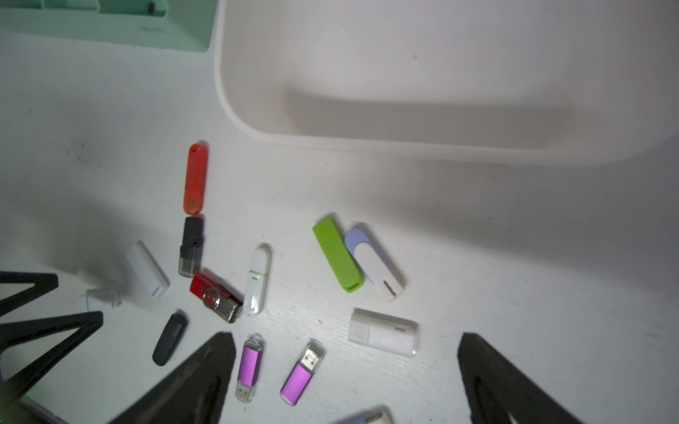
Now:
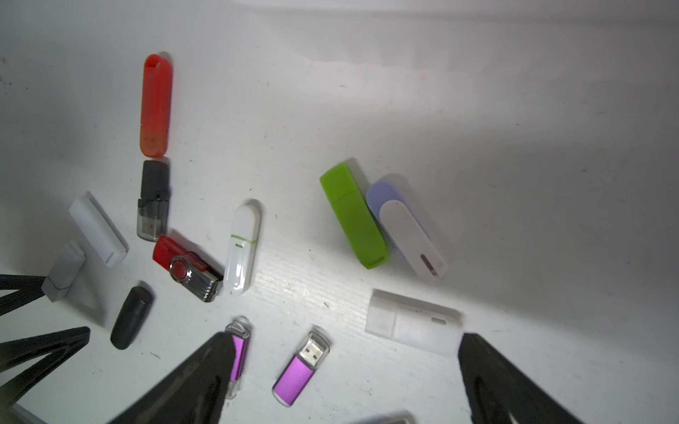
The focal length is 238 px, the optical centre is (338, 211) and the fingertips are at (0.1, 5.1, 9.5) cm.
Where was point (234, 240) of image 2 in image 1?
[251, 274]
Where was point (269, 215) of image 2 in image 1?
[277, 254]
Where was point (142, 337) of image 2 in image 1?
[177, 355]
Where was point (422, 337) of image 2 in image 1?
[389, 343]
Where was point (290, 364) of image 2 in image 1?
[293, 370]
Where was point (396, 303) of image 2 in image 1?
[370, 317]
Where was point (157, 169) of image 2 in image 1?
[195, 223]
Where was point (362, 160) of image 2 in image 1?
[341, 214]
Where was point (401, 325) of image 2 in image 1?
[374, 334]
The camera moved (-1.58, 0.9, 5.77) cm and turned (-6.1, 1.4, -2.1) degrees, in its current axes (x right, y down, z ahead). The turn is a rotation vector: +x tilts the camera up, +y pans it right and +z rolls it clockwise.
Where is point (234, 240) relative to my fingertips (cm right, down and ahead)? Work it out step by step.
Match in image 1: (251, 274)
Lens distortion: small
With the camera's turn undone = (251, 274) rotated by (6.1, -1.4, 2.1) degrees = (245, 245)
Disparity in x = 245 - 234 = 11 px
Pixels from centre = 245 - 338 = -93 px
Depth = (focal length * move right - pixels from centre * move ahead) / disparity = (238 * (-1.58) - (-93) * 5.77) / 11 = (-376.04 - (-536.61)) / 11 = 160.57 / 11 = 14.6 cm
Right of the camera = (x - centre x) * depth / focal length = (234 - 338) * 14.6 / 238 = -6.4 cm
Down from the camera = (y - centre y) * depth / focal length = (240 - 211) * 14.6 / 238 = 1.8 cm
Offset = (right, down, depth) - fingertips = (-6.4, 1.8, 14.6) - (0.1, 5.1, 9.5) = (-6.5, -3.3, 5.1) cm
Between the fingers? no
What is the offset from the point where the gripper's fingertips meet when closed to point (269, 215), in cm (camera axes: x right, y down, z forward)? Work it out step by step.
Match in image 1: (277, 254)
Lens distortion: small, but non-square pixels can throw off triangulation
Estimated depth ~ 15.5 cm
Right of the camera = (x - centre x) * depth / focal length = (269 - 338) * 15.5 / 238 = -4.5 cm
Down from the camera = (y - centre y) * depth / focal length = (215 - 211) * 15.5 / 238 = 0.3 cm
Offset = (right, down, depth) - fingertips = (-4.5, 0.3, 15.5) - (0.1, 5.1, 9.5) = (-4.6, -4.8, 6.0) cm
Between the fingers? no
